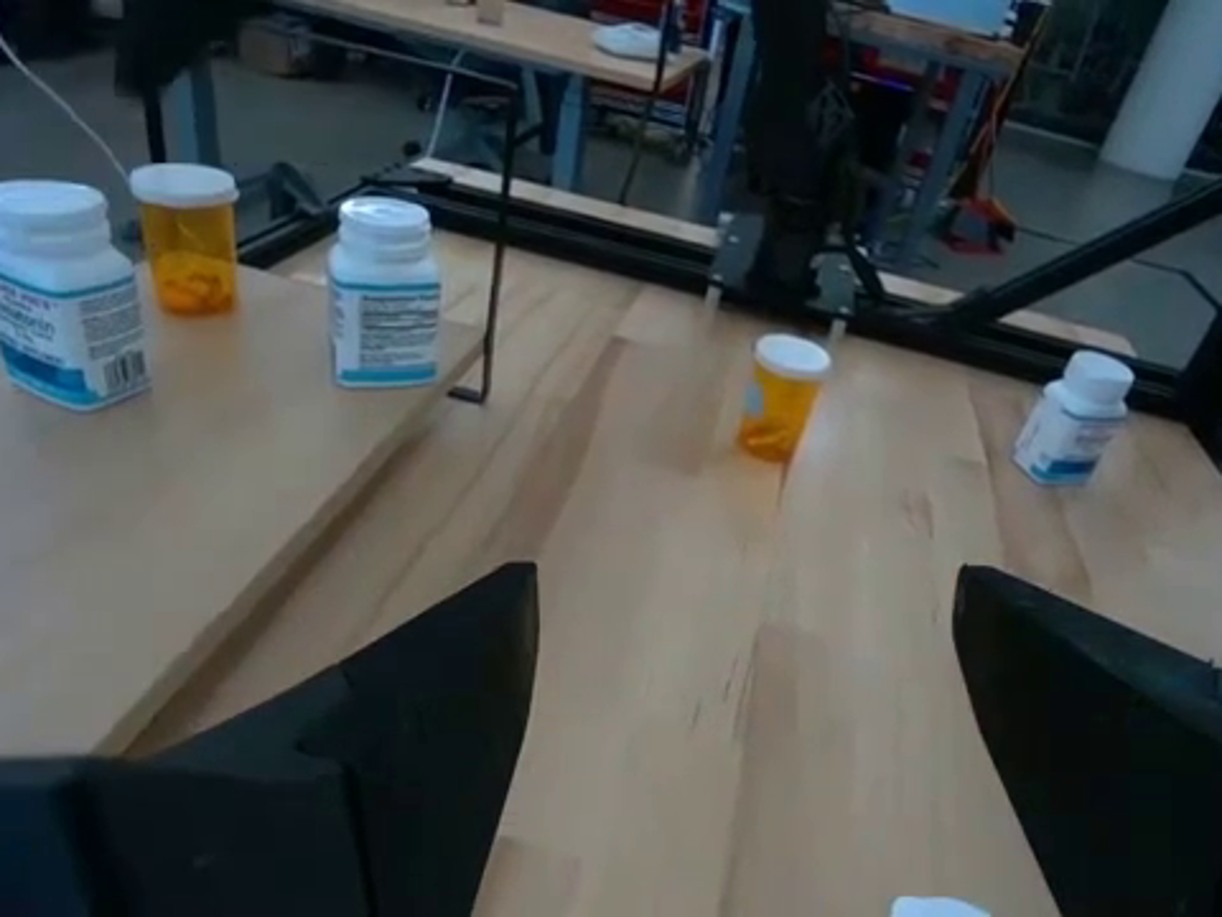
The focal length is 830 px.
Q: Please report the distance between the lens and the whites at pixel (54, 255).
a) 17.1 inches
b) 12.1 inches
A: b
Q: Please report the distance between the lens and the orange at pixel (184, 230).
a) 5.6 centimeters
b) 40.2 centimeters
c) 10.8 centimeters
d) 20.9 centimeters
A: b
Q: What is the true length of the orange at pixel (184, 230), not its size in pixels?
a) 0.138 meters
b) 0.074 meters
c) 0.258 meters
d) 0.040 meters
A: b
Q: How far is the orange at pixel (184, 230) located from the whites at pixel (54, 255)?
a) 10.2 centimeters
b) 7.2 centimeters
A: a
